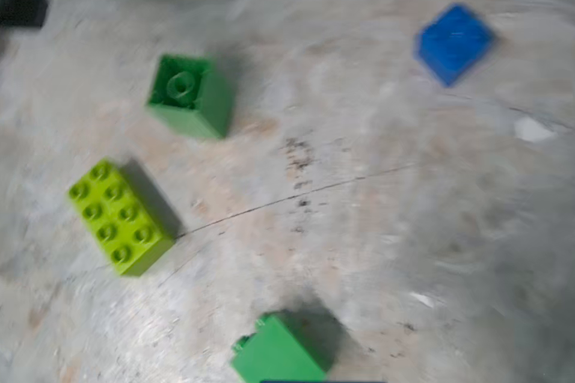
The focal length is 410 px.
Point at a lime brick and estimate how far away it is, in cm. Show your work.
Pixel: (132, 239)
Edge pixels: (83, 176), (152, 264)
Apparent size = √((152 − 83)² + (264 − 176)²) = 112 px
Real size ≈ 6.7 cm
Distance from the camera = focal length × real size / apparent size = 410 × 6.7 / 112 = 24.5 cm
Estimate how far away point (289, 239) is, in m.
0.24
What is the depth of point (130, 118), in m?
0.27
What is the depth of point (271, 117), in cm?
26.1
